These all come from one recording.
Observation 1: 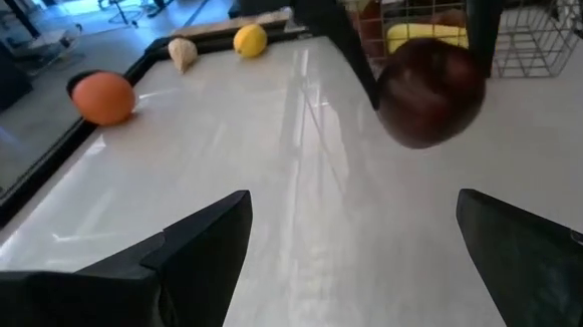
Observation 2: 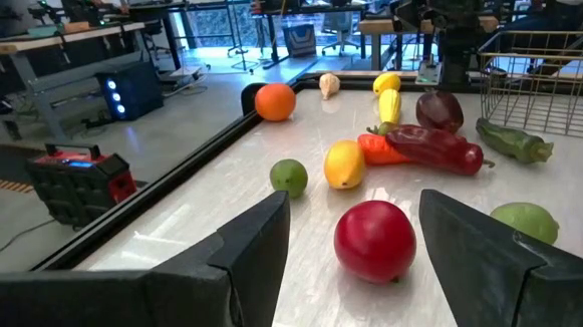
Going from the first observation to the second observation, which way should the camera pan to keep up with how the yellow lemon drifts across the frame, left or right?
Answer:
Right
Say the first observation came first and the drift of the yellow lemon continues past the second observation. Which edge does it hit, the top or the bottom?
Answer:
The bottom
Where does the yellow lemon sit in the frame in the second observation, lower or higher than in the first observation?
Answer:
Lower
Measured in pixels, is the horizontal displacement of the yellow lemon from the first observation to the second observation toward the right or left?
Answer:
Right
